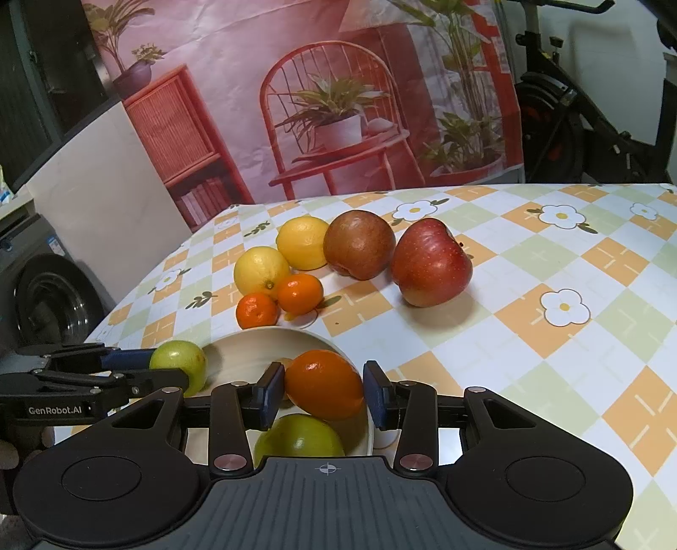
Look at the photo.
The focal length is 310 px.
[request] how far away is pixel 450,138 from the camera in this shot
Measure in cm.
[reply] roughly 90.9 centimetres
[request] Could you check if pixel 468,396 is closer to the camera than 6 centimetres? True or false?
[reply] false
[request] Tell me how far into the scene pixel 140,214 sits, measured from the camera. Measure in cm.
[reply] roughly 107.7 centimetres
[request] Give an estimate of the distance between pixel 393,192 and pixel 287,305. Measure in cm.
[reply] roughly 27.6 centimetres
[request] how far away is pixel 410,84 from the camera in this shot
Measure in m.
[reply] roughly 0.789 metres
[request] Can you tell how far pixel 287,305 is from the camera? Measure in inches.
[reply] roughly 10.7 inches
